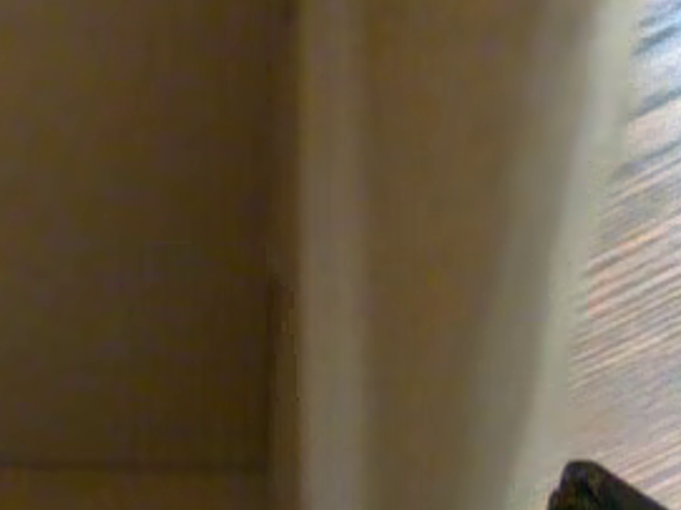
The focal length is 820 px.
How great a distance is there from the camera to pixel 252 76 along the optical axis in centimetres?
12.8

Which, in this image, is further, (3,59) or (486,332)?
(486,332)

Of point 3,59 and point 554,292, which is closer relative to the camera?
point 3,59

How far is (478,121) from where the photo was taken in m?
0.136

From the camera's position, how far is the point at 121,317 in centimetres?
14.5

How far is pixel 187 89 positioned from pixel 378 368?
63 millimetres

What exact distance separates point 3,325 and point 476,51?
3.72 inches

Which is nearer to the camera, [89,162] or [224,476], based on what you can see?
[89,162]

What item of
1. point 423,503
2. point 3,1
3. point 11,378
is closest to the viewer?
point 3,1

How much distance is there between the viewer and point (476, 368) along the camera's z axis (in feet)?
0.516

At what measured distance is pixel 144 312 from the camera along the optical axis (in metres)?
0.145

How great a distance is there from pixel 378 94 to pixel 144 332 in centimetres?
6.0

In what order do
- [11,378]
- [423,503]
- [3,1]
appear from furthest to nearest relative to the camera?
1. [423,503]
2. [11,378]
3. [3,1]

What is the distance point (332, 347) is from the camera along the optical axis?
15.2cm

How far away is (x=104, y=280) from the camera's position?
0.141 m

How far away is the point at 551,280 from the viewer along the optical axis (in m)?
0.150

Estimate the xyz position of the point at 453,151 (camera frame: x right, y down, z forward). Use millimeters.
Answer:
(18, -17, 137)

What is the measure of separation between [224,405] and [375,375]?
29mm

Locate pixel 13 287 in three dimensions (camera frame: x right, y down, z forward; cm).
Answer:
(-5.8, 0.6, 14.0)

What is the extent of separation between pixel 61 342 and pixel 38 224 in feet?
0.078

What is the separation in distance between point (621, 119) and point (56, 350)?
0.349ft

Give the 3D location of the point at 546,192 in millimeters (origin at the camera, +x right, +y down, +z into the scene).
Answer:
(35, -11, 142)

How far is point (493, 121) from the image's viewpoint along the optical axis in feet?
0.446
